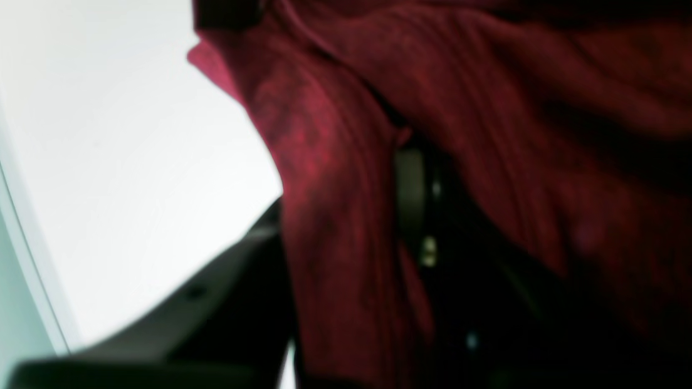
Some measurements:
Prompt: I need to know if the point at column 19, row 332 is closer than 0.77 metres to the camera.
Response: Yes.

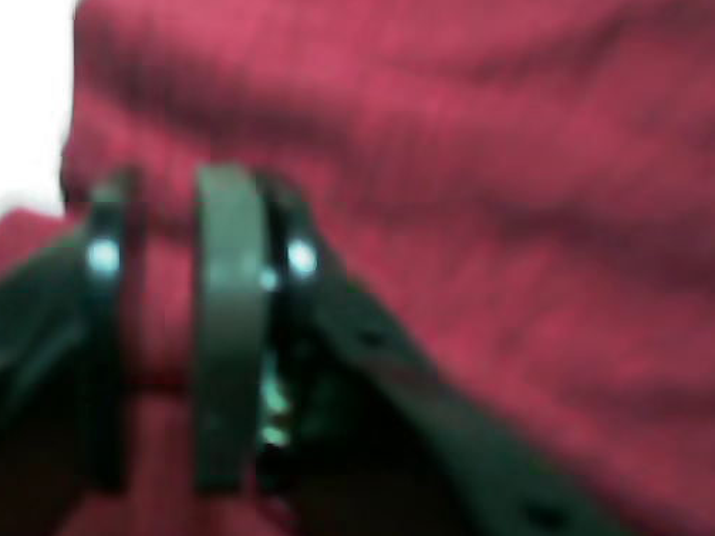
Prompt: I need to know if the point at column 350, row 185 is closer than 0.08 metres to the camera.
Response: No.

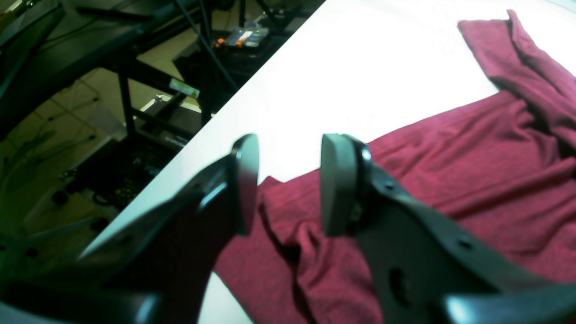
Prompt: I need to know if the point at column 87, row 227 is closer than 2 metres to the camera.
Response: Yes.

